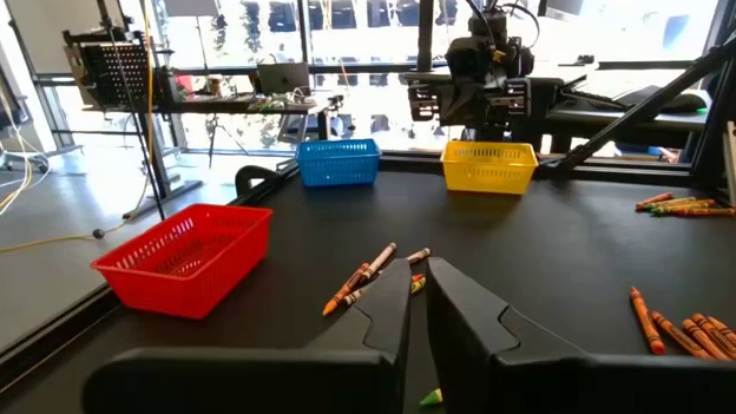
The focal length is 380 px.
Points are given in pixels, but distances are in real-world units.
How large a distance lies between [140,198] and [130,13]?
1623 millimetres

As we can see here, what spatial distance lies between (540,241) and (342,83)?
9.807 ft

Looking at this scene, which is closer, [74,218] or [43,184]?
[74,218]

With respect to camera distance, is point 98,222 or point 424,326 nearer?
point 424,326

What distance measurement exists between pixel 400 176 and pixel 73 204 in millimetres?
3185

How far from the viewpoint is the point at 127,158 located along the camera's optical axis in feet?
11.913

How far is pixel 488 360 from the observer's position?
0.056m

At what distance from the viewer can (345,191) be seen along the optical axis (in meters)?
0.668

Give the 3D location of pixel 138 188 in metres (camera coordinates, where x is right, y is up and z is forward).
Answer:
(-1.919, 0.157, 3.205)

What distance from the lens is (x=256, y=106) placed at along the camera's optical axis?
211.4cm

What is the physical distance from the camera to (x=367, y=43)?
121.32 inches

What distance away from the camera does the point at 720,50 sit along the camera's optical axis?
0.559m

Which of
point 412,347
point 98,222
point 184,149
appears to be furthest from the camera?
point 184,149

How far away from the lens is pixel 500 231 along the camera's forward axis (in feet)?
1.690

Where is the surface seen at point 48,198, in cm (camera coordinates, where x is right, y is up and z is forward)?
(-255.7, 6.6, 306.9)

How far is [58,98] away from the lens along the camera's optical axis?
3.505 meters

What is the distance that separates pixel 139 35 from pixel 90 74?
0.430 meters

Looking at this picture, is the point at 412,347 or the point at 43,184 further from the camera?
the point at 43,184

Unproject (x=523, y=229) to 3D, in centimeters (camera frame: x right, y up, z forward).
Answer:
(21.2, -3.1, 51.6)

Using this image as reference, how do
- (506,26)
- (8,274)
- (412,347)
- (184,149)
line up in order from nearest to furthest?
(412,347) → (506,26) → (8,274) → (184,149)

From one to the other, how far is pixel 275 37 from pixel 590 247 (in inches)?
129.43

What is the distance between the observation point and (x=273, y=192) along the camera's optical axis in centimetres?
67.3

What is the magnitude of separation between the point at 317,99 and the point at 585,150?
73.45 inches
